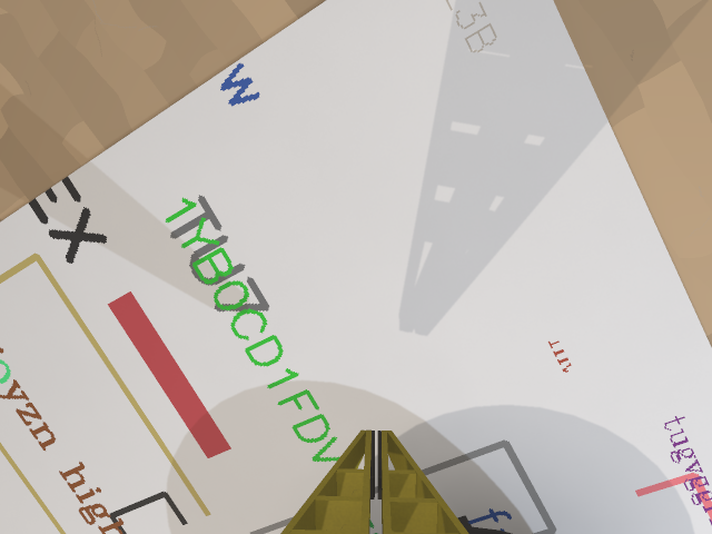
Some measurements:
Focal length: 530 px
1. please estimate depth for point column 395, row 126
172 millimetres.
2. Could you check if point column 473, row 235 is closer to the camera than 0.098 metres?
No.
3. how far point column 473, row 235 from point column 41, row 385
189 millimetres.
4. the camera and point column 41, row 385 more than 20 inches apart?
No.
